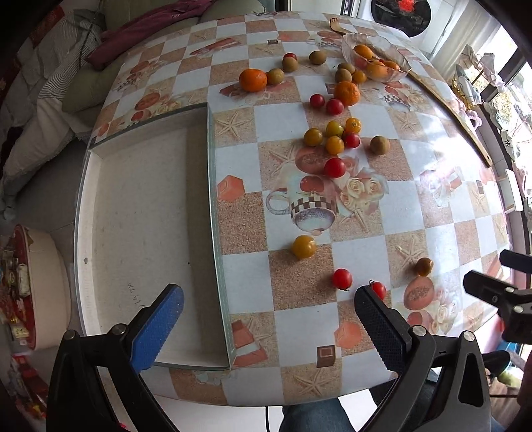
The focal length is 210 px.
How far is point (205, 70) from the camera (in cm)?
26.6
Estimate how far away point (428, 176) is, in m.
0.214
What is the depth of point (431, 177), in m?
0.214
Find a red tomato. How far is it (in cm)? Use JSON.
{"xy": [342, 279], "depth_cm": 18.4}
